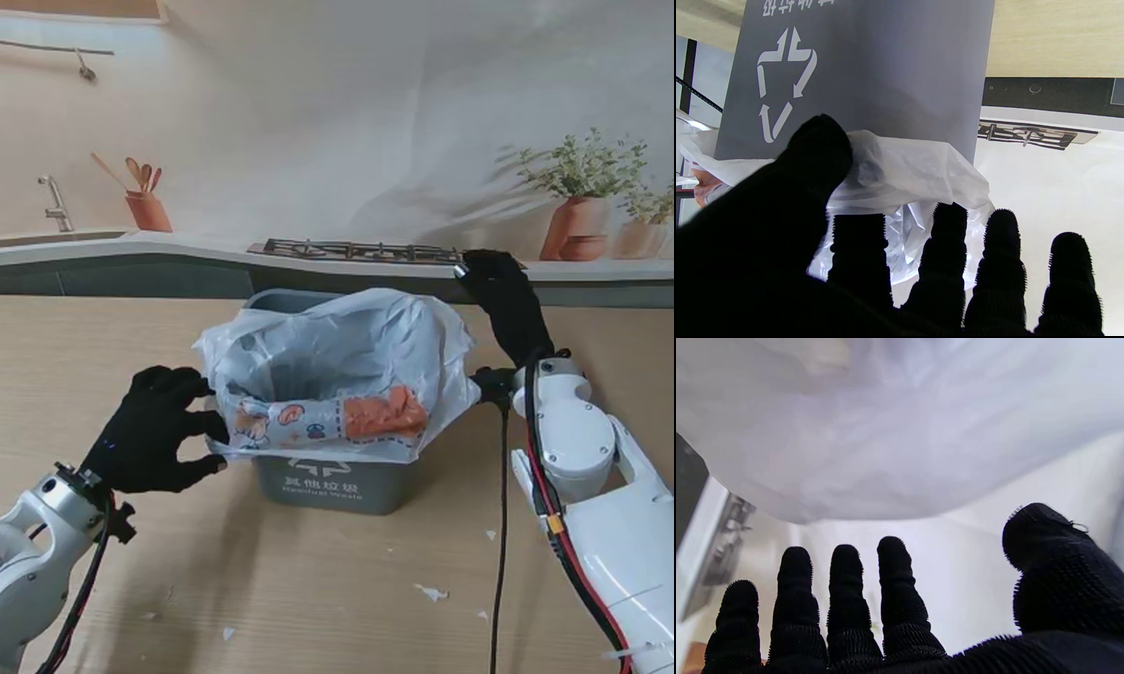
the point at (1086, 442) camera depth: 0.454m
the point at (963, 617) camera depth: 0.351m
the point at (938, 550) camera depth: 0.368m
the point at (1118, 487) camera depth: 0.470m
